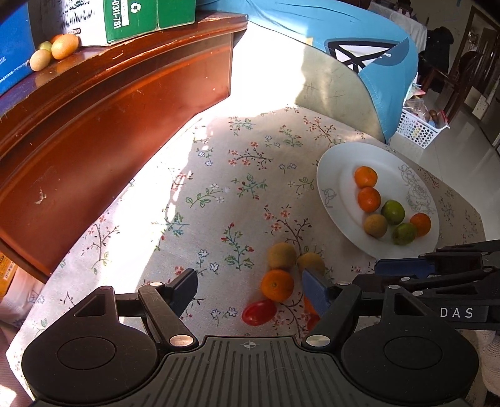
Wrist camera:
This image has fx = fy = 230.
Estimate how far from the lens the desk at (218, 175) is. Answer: ~28.8cm.
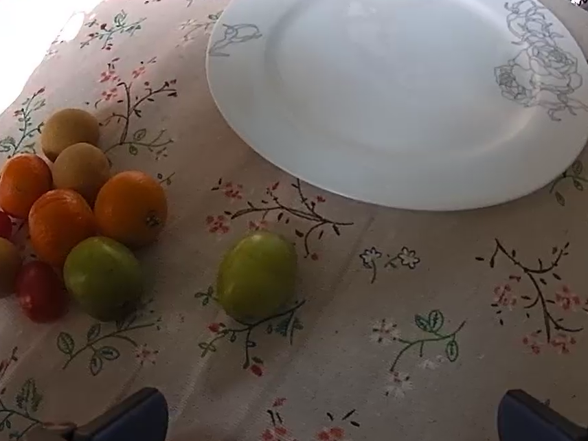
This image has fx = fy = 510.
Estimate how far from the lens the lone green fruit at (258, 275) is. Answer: ~17.7cm.
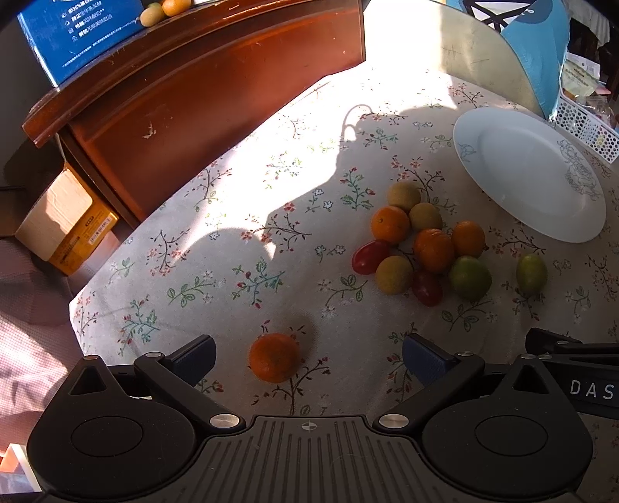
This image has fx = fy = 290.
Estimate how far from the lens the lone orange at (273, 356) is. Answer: ~16.1cm.
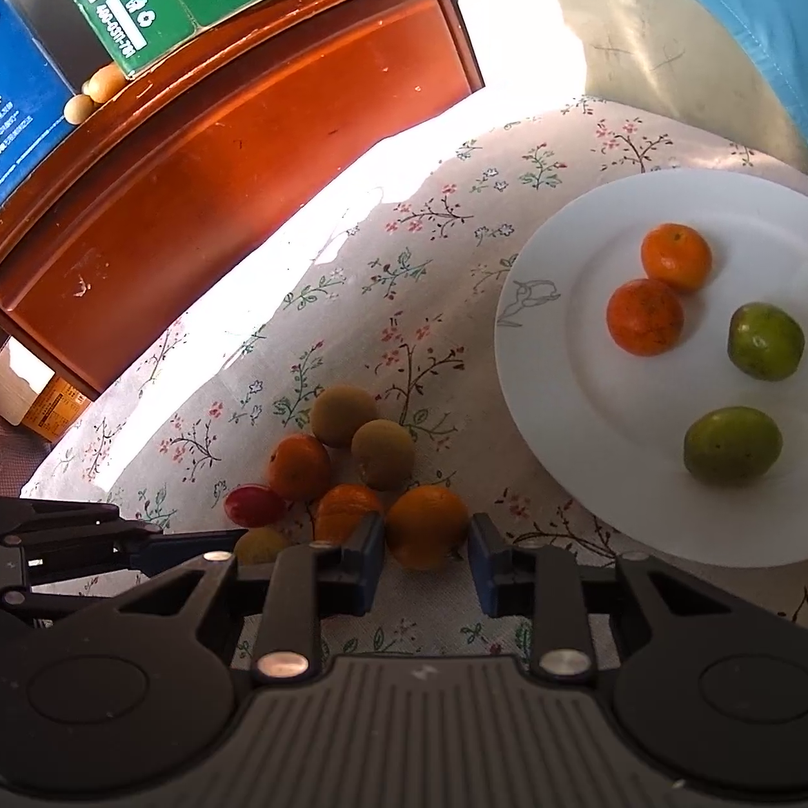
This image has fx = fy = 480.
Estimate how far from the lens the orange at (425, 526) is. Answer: ~14.1cm.
